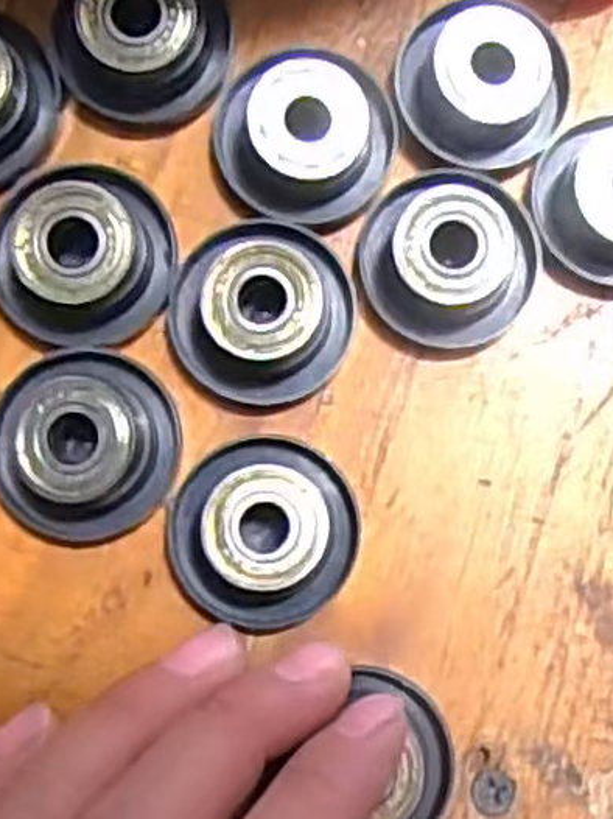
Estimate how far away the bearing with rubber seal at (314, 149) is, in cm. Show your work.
Endpoints: (211, 138), (396, 138)
Actual size ≈ 3.4 cm
Size in the image = 396 - 211 = 185 px
Focal length ≈ 1080 px
Depth = focal length * actual size / size in the image = 1080 * 3.4 / 185 = 19.8 cm
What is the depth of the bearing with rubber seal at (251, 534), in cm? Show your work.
Endpoints: (263, 437), (263, 633)
Actual size ≈ 3.4 cm
Size in the image = 633 - 437 = 196 px
Depth = focal length * actual size / size in the image = 1080 * 3.4 / 196 = 18.7 cm
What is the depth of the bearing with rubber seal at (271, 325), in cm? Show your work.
Endpoints: (264, 219), (264, 409)
Actual size ≈ 3.4 cm
Size in the image = 409 - 219 = 190 px
Depth = focal length * actual size / size in the image = 1080 * 3.4 / 190 = 19.3 cm
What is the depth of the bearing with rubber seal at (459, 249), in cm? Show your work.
Endpoints: (355, 257), (540, 257)
Actual size ≈ 3.4 cm
Size in the image = 540 - 355 = 185 px
Depth = focal length * actual size / size in the image = 1080 * 3.4 / 185 = 19.8 cm
